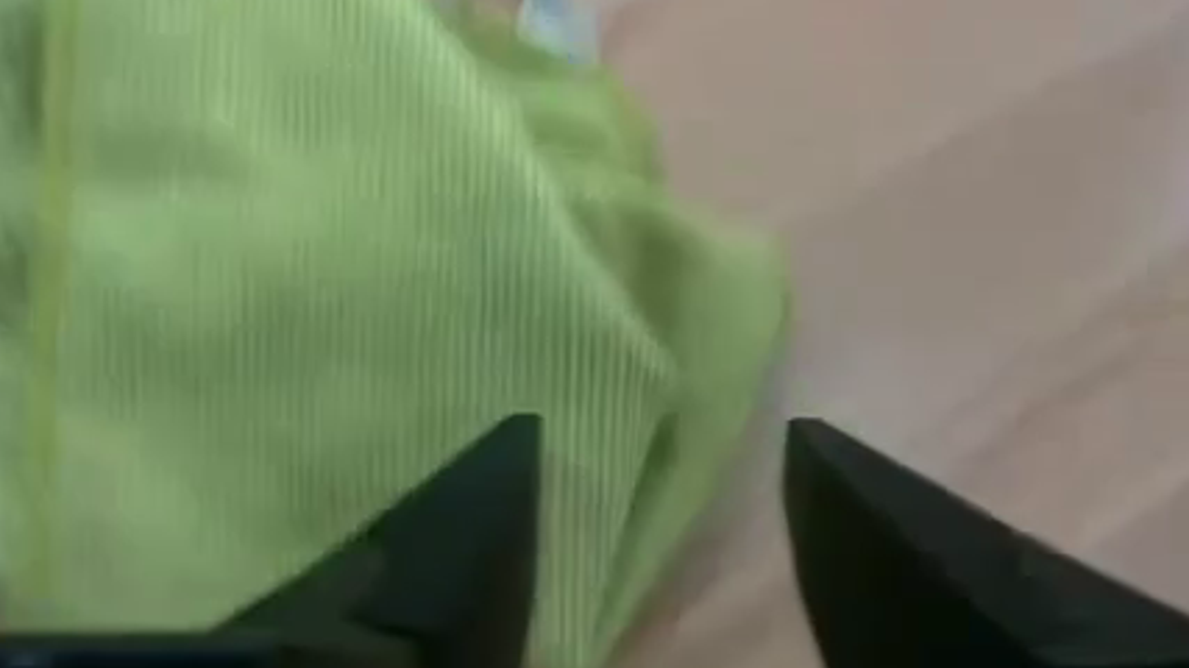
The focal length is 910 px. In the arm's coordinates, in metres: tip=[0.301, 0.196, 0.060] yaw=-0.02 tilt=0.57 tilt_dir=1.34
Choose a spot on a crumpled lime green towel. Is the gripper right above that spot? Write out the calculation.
Crumpled lime green towel: at (118, 215)
Going straight down, the gripper lands at: (619, 474)
Offset right in the image ≈ -0.083 m
Offset up in the image ≈ 0.040 m
Image right, in the arm's axes = (cos(yaw), sin(yaw)) = (cos(-0.02), sin(-0.02)) = (1.000, -0.020)
Image up, in the arm's axes = (-sin(yaw), cos(yaw)) = (0.020, 1.000)
Move = offset right × image right + offset up × image up = -0.083 × (1.000, -0.020) + 0.040 × (0.020, 1.000) = (-0.082, 0.042) m
Goal = tip + move = (0.301, 0.196) + (-0.082, 0.042) = (0.219, 0.238) m
Distance to move = √((-0.082)² + 0.042²) = 0.092 m
Lined up (within 0.02 m)? 0.092 ≥ 0.02, so no
